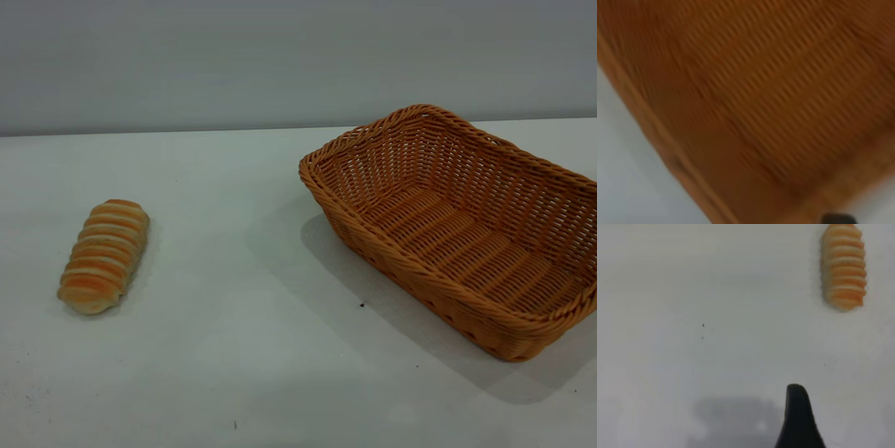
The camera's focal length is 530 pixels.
**How far is pixel 786,143 located from the basket seen at 774,70?
A: 17 centimeters B: 9 centimeters C: 6 centimeters D: 12 centimeters**
C

**Determine the distance from pixel 878,158 to pixel 892,24.
A: 7 centimeters B: 11 centimeters**
B

**How far does the camera sit from the basket seen at 774,70?
A: 96 centimeters B: 142 centimeters C: 43 centimeters D: 64 centimeters**
C

**Which is nearest the camera out of pixel 892,24 and pixel 717,77?
A: pixel 717,77 B: pixel 892,24**
B

**Give me the range from the camera to pixel 722,178.
A: 10 centimeters B: 68 centimeters C: 19 centimeters D: 36 centimeters**
D

**Could you estimate how much farther pixel 786,143 is from the camera than pixel 878,158?
A: 20 centimeters B: 14 centimeters C: 7 centimeters D: 10 centimeters**
D

